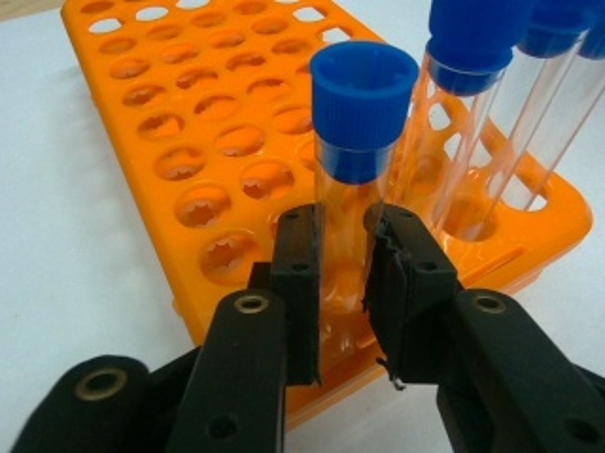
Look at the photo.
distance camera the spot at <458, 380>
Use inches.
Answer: 2.8 inches
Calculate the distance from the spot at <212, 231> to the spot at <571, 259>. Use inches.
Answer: 5.8 inches
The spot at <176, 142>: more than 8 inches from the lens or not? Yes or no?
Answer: No
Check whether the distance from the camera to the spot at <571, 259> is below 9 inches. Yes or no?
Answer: Yes
